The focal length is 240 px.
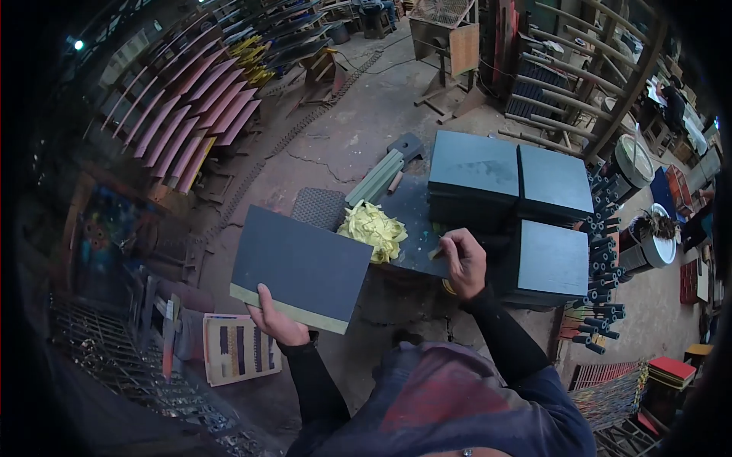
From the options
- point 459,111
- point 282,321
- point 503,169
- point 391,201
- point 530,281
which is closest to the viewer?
point 282,321

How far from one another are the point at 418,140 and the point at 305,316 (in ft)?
5.771

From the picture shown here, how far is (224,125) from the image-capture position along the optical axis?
187.0 cm

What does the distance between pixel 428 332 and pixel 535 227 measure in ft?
3.574

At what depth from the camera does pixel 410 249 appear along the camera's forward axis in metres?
0.702

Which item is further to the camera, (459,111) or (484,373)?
(459,111)

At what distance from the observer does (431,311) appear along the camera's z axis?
1.379 metres

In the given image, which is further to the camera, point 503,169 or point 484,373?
point 503,169

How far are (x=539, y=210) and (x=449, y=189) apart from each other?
8.96 inches

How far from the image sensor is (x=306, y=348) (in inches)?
12.60

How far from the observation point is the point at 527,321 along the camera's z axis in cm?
120.3

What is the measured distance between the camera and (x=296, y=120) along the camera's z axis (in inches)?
94.37

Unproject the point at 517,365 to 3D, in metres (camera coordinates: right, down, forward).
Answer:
(0.273, 0.260, 0.322)

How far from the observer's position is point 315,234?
344mm

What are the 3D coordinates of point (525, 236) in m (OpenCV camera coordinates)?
(0.336, 0.020, 0.439)

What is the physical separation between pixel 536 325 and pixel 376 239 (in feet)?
4.407

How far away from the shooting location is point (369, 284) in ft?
4.545

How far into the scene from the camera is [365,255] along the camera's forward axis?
35.5cm

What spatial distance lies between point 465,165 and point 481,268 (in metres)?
0.254

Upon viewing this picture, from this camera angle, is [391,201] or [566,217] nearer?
[566,217]

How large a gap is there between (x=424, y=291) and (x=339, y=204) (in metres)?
0.726

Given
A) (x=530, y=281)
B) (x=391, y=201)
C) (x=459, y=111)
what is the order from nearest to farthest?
(x=530, y=281) → (x=391, y=201) → (x=459, y=111)

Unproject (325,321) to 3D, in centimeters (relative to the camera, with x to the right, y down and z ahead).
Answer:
(-7.7, 15.0, 34.8)
